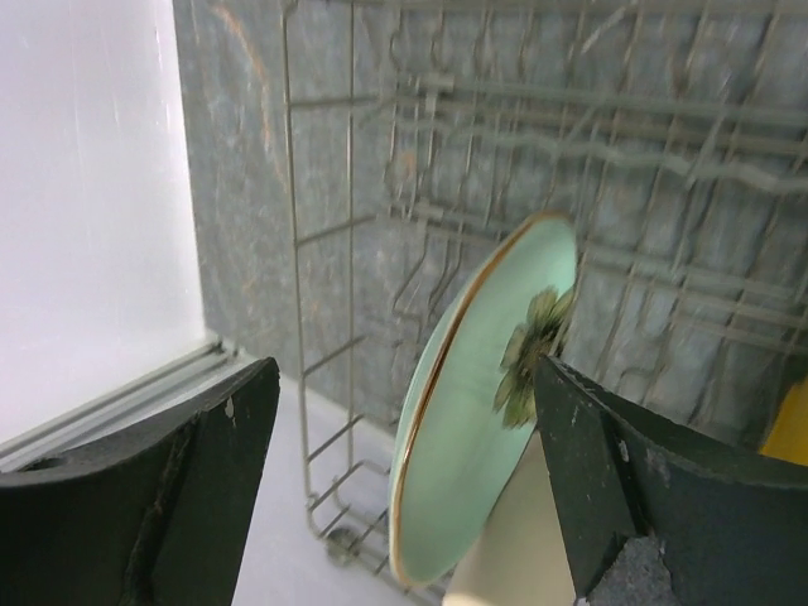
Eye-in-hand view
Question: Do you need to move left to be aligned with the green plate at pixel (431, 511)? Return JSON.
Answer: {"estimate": false}

